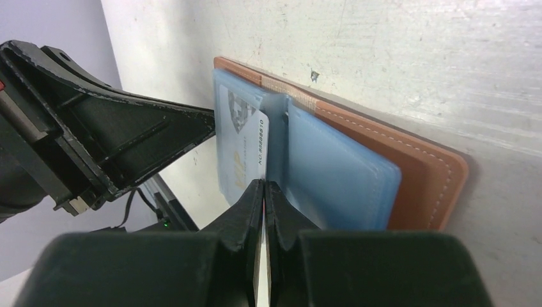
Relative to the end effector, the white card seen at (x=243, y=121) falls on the left.
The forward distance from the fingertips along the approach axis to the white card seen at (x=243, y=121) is 0.03 m.
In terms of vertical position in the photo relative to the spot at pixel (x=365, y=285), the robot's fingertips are further up.
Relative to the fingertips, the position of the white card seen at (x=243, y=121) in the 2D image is higher.
